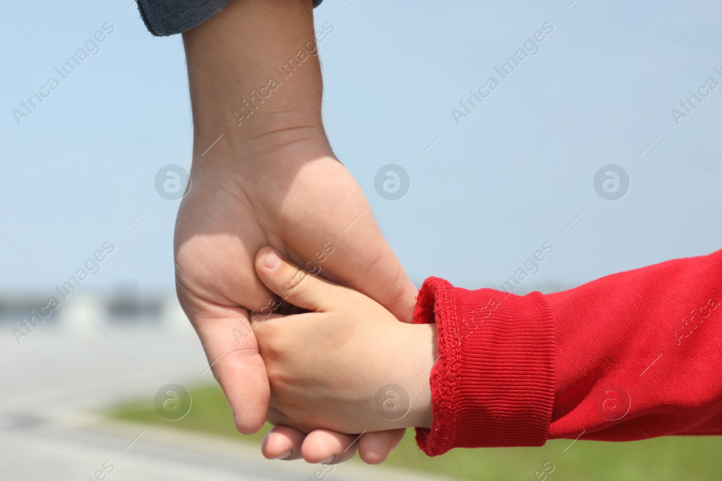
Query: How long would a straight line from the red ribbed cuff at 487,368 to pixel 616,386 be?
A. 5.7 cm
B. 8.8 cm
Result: A.
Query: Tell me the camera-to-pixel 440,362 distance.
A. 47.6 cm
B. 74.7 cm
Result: A.
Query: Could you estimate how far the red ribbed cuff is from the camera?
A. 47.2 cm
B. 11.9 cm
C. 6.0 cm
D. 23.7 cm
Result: A.
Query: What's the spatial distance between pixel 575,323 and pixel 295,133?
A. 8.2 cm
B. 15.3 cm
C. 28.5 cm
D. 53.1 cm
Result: B.
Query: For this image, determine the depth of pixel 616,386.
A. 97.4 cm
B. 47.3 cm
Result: B.
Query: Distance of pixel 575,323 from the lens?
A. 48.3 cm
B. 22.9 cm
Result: A.
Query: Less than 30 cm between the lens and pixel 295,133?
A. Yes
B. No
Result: B.
